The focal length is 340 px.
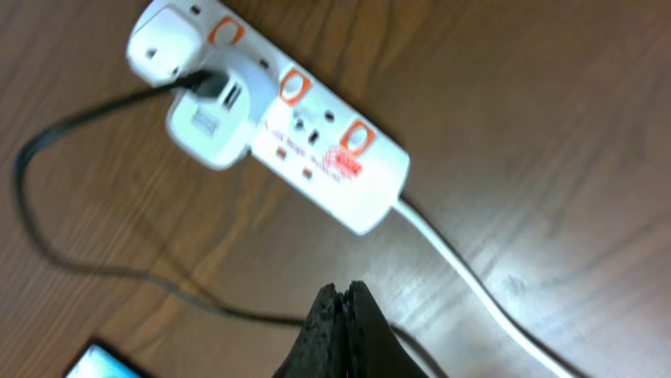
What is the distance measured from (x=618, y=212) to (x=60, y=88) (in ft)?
1.41

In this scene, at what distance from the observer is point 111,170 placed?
0.901ft

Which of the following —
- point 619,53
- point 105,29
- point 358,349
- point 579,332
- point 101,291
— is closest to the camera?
point 358,349

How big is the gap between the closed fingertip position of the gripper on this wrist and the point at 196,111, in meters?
0.15

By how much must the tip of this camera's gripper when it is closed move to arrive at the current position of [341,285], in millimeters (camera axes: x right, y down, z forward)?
(8, 46, 187)

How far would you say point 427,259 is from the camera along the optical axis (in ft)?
0.88

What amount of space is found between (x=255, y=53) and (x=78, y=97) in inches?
6.08

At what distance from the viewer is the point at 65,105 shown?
26.5 cm

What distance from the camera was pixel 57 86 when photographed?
0.26 metres

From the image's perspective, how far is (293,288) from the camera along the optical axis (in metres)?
0.29

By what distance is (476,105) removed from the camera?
9.39 inches

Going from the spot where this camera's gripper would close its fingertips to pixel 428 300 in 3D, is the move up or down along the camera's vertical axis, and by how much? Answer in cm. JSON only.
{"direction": "down", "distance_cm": 5.8}

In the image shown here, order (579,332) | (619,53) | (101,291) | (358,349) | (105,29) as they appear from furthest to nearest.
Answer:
(101,291) > (579,332) > (105,29) > (619,53) > (358,349)

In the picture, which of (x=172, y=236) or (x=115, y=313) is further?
(x=115, y=313)

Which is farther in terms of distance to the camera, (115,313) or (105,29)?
(115,313)

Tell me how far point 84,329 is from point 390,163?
32.1 centimetres

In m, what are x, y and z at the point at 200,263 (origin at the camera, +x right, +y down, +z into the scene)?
(-0.112, 0.064, 0.289)

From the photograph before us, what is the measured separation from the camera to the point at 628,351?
0.885ft

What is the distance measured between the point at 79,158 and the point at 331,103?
213mm

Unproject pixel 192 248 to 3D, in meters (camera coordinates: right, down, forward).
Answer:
(-0.118, 0.051, 0.286)

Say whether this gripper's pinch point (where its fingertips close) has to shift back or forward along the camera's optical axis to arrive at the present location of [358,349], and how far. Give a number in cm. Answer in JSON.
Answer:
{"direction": "back", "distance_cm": 3.0}

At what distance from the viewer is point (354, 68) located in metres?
0.24

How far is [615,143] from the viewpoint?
233mm

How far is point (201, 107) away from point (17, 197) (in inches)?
8.65

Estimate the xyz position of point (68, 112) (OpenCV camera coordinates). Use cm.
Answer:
(-20.8, -5.9, 26.6)

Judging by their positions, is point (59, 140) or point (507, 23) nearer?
point (507, 23)

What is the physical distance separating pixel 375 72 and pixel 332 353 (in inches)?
8.29
